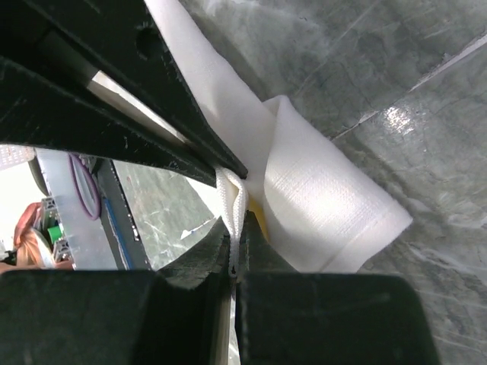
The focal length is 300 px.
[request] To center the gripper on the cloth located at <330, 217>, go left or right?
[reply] Right, that's it.
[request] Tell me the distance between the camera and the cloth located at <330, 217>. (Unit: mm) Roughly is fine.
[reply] About 115mm.
